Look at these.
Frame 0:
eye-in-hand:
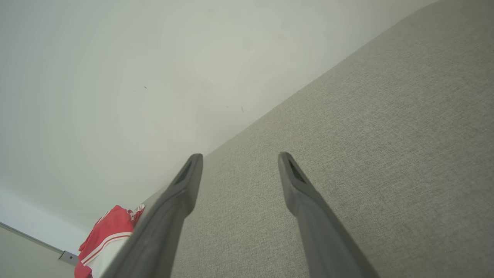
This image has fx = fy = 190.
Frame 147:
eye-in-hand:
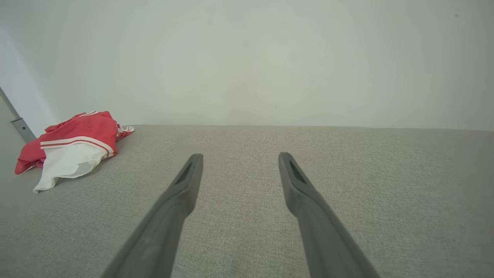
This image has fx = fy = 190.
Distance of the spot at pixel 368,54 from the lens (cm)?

45.1 centimeters

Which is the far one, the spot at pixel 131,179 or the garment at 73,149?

The garment at 73,149

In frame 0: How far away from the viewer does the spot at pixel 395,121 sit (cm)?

20.1 centimeters

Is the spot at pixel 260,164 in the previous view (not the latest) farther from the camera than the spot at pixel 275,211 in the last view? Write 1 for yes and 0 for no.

1

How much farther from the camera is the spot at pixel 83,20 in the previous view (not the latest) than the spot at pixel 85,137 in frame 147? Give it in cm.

11.3 centimeters

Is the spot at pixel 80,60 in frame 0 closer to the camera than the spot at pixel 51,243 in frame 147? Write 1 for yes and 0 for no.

0

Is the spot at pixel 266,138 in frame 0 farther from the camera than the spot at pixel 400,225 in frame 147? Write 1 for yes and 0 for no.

1

